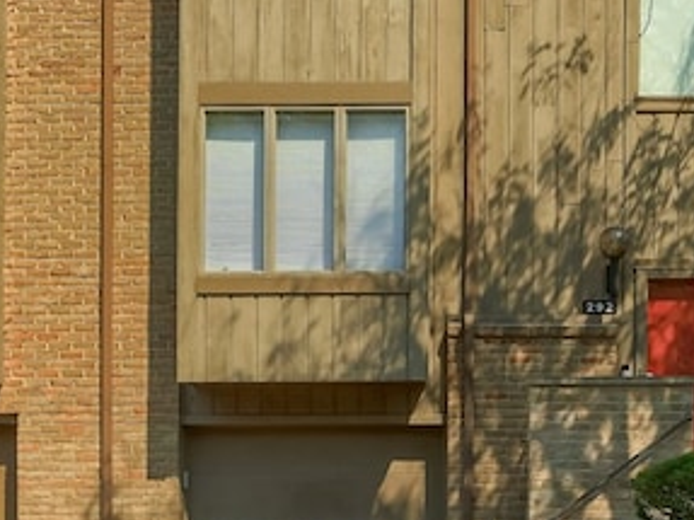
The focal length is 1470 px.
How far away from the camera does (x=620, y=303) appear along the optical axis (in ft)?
44.6

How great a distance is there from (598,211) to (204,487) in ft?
14.9

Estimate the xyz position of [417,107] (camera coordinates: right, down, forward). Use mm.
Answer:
(640, -1392, 13406)

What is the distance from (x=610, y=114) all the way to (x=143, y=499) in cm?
564

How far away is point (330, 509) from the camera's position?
46.2 ft

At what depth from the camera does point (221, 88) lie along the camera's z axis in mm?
13508

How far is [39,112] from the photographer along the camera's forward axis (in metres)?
14.1

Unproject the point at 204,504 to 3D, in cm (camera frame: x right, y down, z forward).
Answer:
(-134, 230, 1420)

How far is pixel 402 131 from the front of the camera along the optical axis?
13.5m

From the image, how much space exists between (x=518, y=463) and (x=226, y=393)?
9.16ft

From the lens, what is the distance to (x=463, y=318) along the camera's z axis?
44.8 feet

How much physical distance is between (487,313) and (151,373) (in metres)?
3.20

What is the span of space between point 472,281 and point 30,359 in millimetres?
4190

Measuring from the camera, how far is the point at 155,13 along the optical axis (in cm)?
1395

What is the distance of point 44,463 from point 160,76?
378 centimetres

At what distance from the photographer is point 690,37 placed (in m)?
13.6

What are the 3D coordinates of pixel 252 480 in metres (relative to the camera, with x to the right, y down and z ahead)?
(-0.88, 2.08, 14.18)

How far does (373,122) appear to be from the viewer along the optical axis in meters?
13.5
